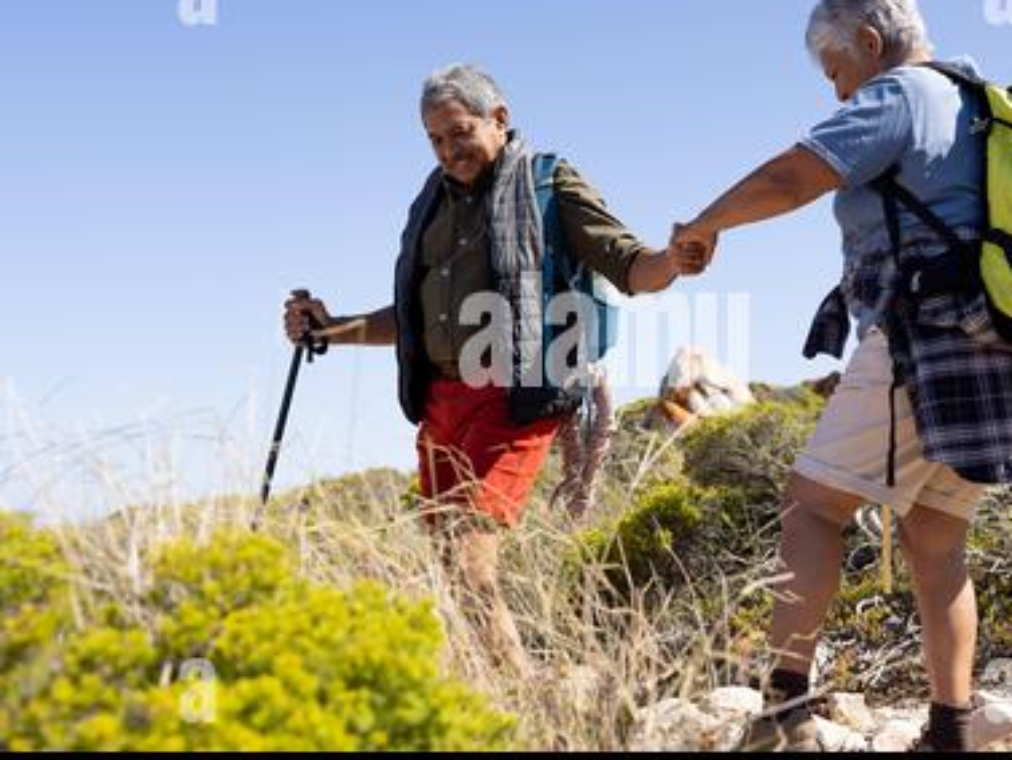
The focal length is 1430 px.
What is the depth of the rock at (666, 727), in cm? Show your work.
Opposite edges: (635, 726), (716, 725)
Actual span ~ 17.6 cm
Span in pixels = sqrt((716 - 635)**2 + (726 - 725)**2) = 81 px
Distance from the camera = focal length * actual span / span in pixels = 1430 * 17.6 / 81 = 310.7 cm
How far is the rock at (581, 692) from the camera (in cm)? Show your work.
Opposite edges: (552, 680), (603, 680)
Actual span ~ 12.1 cm
Span in pixels = 603 - 552 = 51 px
Distance from the camera = focal length * actual span / span in pixels = 1430 * 12.1 / 51 = 339.3 cm
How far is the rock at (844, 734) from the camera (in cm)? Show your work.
Opposite edges: (816, 731), (868, 746)
Actual span ~ 17.3 cm
Span in pixels = sqrt((868 - 816)**2 + (746 - 731)**2) = 54 px
Distance from the camera = focal length * actual span / span in pixels = 1430 * 17.3 / 54 = 458.1 cm
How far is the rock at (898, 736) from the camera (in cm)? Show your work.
Opposite edges: (872, 736), (919, 737)
Actual span ~ 15.5 cm
Span in pixels = sqrt((919 - 872)**2 + (737 - 736)**2) = 47 px
Distance from the camera = focal length * actual span / span in pixels = 1430 * 15.5 / 47 = 471.6 cm
